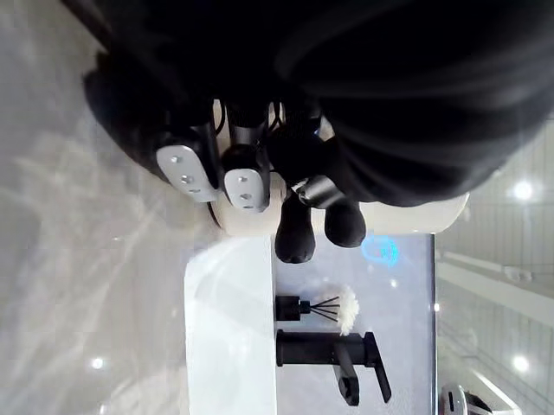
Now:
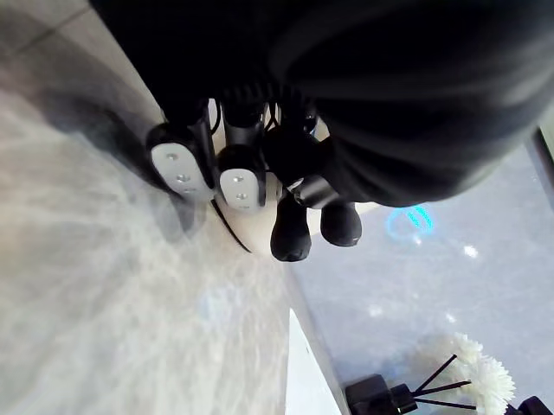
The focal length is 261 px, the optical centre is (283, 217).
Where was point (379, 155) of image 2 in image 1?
on the gripper
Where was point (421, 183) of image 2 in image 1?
on the gripper
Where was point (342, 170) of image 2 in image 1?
on the gripper
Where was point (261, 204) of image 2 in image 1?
on the gripper
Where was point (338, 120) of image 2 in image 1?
on the gripper
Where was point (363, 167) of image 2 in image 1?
on the gripper
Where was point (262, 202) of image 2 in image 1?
on the gripper
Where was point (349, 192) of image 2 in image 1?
on the gripper
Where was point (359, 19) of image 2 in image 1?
on the gripper
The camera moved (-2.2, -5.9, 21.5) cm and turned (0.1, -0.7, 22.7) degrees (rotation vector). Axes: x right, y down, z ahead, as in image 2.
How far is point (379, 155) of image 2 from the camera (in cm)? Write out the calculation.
Match in image 1: it moves with the camera, so can't triangulate
Estimated depth ≈ 5.6 cm
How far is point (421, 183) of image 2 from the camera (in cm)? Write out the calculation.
Match in image 1: it moves with the camera, so can't triangulate
Estimated depth ≈ 5.7 cm
